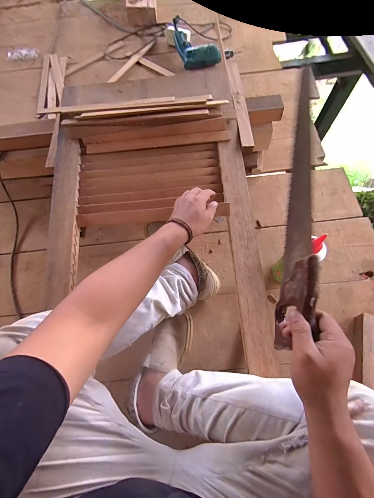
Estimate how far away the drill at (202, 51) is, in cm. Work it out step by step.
Edge pixels: (172, 18), (232, 57)
Actual size ~ 30.9 cm
Size in pixels = sqrt((232 - 172)**2 + (57 - 18)**2) = 72 px
Focal length ~ 230 px
Distance = focal length * actual size / size in pixels = 230 * 30.9 / 72 = 98.7 cm
